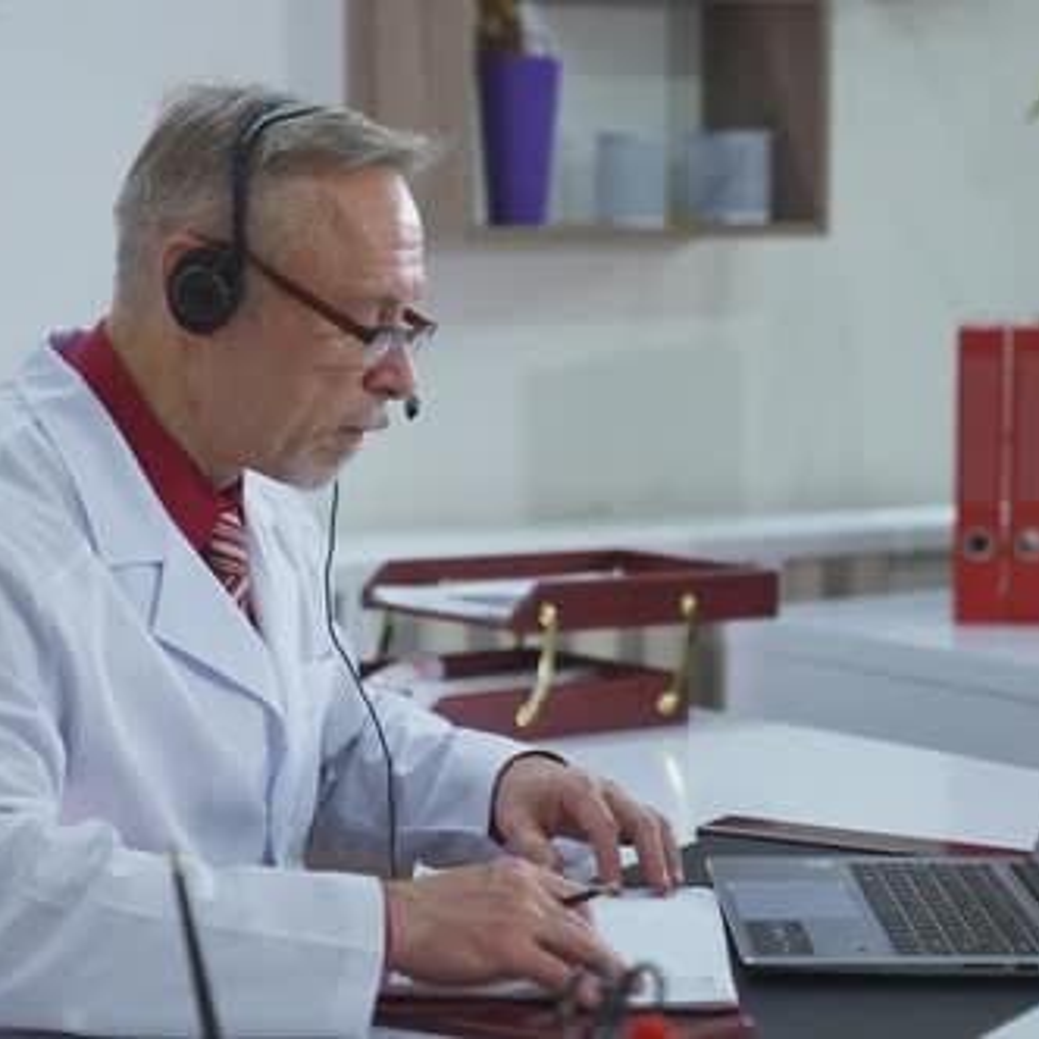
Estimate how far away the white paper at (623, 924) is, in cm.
140.1
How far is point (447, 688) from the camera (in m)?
2.262
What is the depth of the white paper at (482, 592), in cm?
228.1
